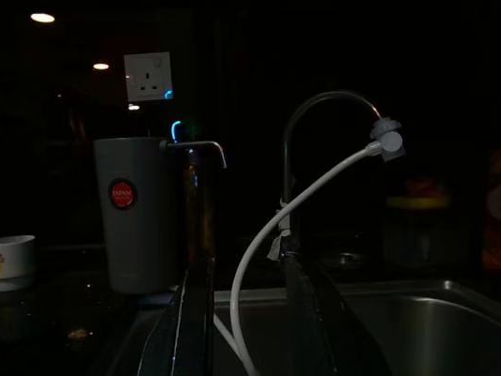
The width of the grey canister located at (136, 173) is 12 cm.
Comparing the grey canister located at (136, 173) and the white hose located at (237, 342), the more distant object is the grey canister.
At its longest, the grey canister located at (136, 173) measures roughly 24 cm.
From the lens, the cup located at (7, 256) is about 62 cm away.
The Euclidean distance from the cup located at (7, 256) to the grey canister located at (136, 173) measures 27 cm.
